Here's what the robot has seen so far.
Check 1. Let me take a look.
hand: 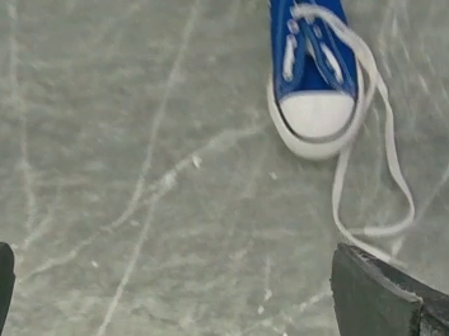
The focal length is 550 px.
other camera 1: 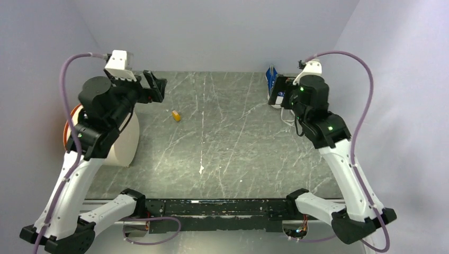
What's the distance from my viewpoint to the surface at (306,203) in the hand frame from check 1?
53.0 centimetres
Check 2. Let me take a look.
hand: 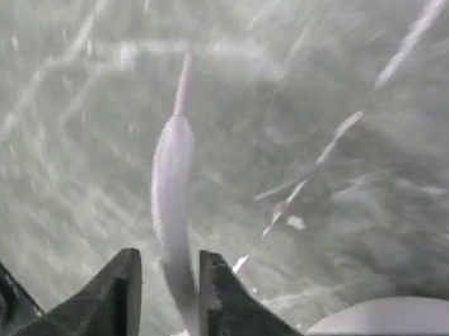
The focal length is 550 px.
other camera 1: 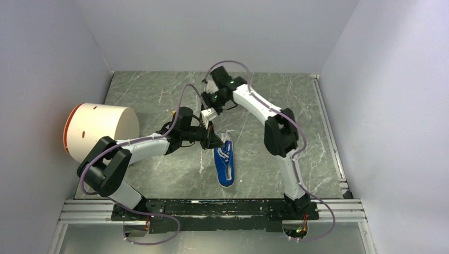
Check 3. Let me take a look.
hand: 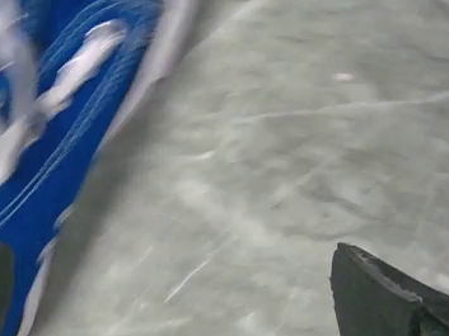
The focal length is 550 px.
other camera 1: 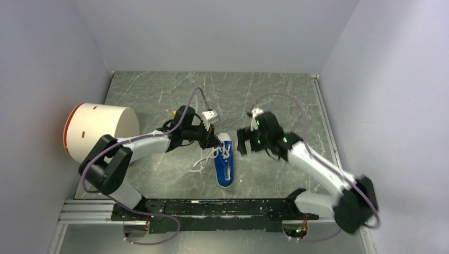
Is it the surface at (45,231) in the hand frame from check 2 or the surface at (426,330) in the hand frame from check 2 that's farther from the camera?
The surface at (45,231) in the hand frame from check 2
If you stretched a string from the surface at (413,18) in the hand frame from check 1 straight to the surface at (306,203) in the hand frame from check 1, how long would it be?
24.1 centimetres
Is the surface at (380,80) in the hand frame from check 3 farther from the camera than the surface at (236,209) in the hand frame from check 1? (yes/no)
No
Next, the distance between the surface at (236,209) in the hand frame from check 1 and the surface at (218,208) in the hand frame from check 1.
1.7 centimetres
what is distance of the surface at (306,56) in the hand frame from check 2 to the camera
22.7 centimetres
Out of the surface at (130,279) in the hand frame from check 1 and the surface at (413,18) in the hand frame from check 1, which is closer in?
The surface at (130,279) in the hand frame from check 1
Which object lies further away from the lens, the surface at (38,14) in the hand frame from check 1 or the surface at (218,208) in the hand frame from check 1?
The surface at (38,14) in the hand frame from check 1
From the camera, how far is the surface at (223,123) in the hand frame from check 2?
26.4 centimetres
